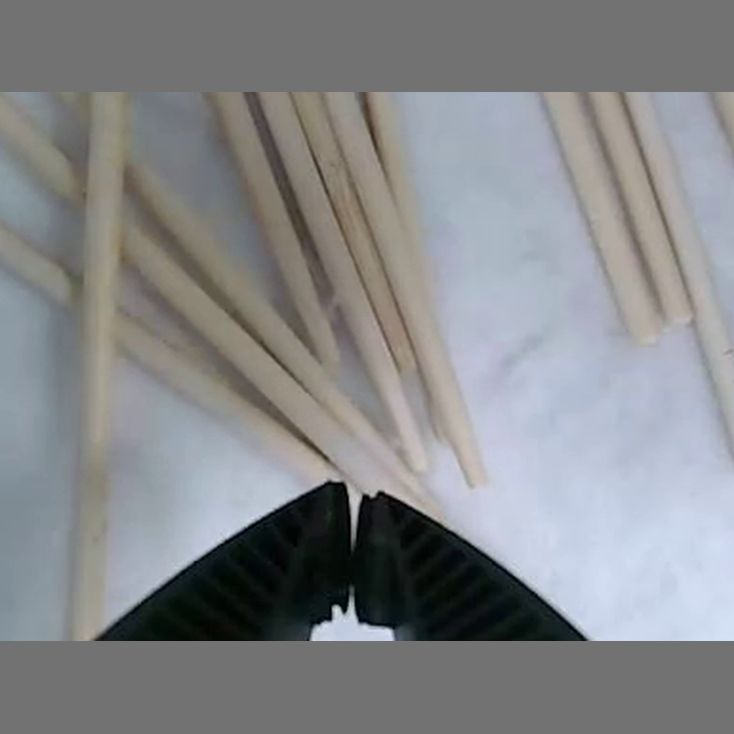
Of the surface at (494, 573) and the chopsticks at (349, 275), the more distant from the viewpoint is the chopsticks at (349, 275).
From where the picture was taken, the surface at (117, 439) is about 16.1 centimeters away.
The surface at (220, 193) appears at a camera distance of 16.5 centimeters.
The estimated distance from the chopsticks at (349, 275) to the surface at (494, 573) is 7.4 centimeters.
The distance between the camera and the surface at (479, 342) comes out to 17.1 centimeters.
